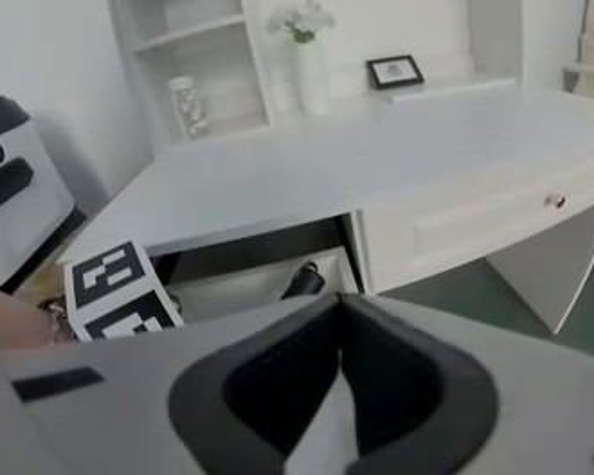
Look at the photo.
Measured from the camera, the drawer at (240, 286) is 0.413 metres away.
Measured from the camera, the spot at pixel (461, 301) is 0.940 metres away.
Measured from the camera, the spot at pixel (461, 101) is 0.460 metres away.
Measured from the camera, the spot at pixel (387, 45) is 0.633 metres away.
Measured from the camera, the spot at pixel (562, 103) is 0.345 metres away.
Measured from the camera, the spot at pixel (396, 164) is 0.307 metres away.
